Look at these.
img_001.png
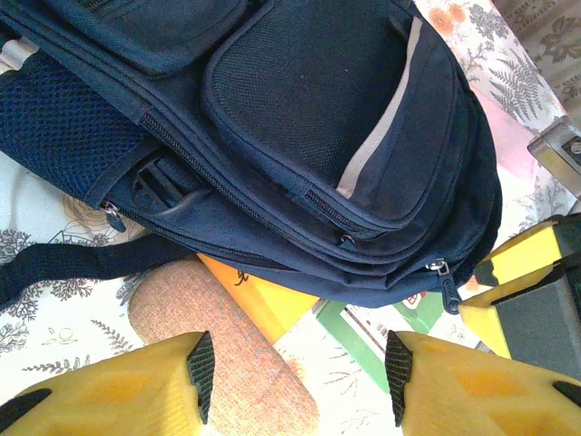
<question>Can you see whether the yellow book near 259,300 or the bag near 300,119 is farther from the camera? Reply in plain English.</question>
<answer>Of the pair the yellow book near 259,300 and the bag near 300,119, the one farther out is the yellow book.</answer>
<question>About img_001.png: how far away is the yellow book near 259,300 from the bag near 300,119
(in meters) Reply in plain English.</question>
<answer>A straight line from the bag near 300,119 to the yellow book near 259,300 would be 0.135 meters long.</answer>
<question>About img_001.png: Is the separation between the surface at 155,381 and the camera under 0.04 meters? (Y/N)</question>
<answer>N</answer>
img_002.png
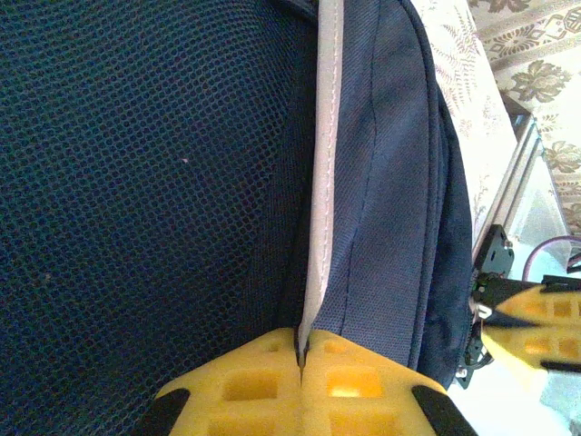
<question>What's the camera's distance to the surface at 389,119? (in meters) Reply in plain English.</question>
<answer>In this image, the depth of the surface at 389,119 is roughly 0.133 meters.</answer>
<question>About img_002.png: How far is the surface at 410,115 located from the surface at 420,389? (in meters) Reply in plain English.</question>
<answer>Taking depth into account, the surface at 410,115 and the surface at 420,389 are 0.110 meters apart.</answer>
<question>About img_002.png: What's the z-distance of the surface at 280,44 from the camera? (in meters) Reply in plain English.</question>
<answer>The distance from the camera to the surface at 280,44 comes out to 0.114 meters.</answer>
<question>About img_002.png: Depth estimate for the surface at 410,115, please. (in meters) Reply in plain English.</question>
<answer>The camera sees the surface at 410,115 at a depth of 0.142 meters.</answer>
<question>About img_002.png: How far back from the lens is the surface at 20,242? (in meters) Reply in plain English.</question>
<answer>Along the camera's viewing axis, the surface at 20,242 is 0.075 meters out.</answer>
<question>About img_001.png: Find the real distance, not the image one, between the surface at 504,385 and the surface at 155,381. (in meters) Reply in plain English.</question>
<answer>Straight-line distance, the surface at 504,385 to the surface at 155,381: 0.066 meters.</answer>
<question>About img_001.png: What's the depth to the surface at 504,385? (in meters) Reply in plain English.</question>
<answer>As far as I can tell, the surface at 504,385 is 0.066 meters from the camera.</answer>
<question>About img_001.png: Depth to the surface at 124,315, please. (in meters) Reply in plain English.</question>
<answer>The surface at 124,315 appears at a camera distance of 0.240 meters.</answer>
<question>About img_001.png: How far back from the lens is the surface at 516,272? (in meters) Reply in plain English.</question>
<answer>As far as I can tell, the surface at 516,272 is 0.250 meters from the camera.</answer>
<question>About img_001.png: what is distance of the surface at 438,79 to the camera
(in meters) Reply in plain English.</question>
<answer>The surface at 438,79 has a depth from the camera of 0.288 meters.</answer>
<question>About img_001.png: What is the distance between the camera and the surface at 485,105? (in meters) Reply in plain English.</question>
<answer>Seen from the camera, the surface at 485,105 lies at a depth of 0.450 meters.</answer>
